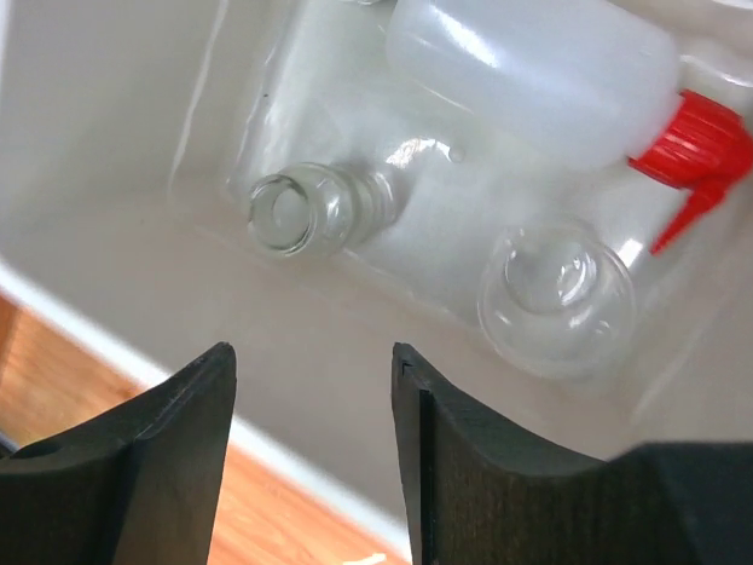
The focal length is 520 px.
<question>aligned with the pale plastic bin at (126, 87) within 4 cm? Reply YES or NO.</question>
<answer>NO</answer>
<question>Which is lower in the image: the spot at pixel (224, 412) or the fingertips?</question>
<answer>the spot at pixel (224, 412)</answer>
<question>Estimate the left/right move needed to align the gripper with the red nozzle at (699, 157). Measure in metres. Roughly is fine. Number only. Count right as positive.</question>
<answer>+0.15</answer>
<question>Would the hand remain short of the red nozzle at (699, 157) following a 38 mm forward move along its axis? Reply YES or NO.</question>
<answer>YES</answer>
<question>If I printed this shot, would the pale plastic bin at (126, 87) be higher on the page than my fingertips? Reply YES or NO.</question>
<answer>YES</answer>
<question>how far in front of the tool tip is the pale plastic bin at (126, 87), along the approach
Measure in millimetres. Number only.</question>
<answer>127</answer>
